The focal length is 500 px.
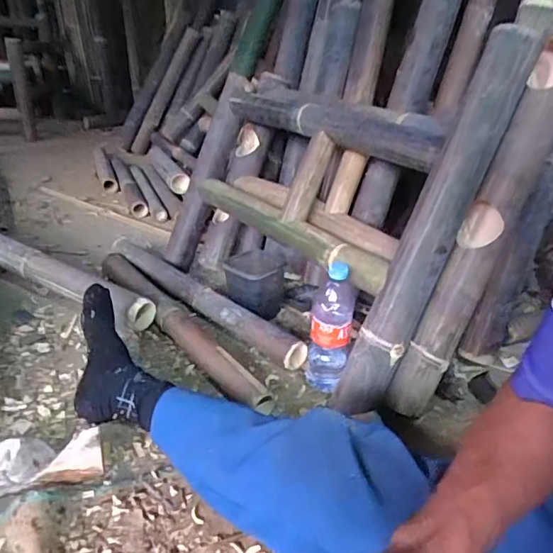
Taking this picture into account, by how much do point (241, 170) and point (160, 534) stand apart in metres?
0.82

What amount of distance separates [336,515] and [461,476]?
0.20 metres

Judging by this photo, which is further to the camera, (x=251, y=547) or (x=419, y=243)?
(x=419, y=243)

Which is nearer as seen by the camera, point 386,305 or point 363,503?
point 363,503

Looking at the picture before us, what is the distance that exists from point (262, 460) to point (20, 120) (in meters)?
2.48

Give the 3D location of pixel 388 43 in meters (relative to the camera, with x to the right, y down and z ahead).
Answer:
(0.257, -0.536, 1.146)

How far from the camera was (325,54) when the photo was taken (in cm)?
117.3

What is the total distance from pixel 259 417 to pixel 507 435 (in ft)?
1.13

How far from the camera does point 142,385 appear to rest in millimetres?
768

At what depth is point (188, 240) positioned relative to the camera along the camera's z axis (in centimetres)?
118.9

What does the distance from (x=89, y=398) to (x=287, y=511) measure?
14.75 inches

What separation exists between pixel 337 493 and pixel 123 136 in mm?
2232

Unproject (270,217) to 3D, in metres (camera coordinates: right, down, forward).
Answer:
(-0.012, -0.118, 0.990)

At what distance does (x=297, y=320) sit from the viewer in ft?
3.54

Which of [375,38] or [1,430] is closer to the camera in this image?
[1,430]

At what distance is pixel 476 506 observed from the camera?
33.5cm

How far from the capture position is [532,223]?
84.8cm

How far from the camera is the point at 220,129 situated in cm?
118.4

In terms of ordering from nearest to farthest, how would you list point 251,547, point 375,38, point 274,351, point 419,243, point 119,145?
1. point 251,547
2. point 419,243
3. point 274,351
4. point 375,38
5. point 119,145

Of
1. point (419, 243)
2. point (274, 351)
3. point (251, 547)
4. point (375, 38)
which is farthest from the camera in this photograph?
point (375, 38)

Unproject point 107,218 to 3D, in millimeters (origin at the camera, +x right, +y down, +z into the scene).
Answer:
(-532, -184, 1567)

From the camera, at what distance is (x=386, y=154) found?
2.589 ft

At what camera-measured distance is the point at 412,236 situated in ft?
2.44
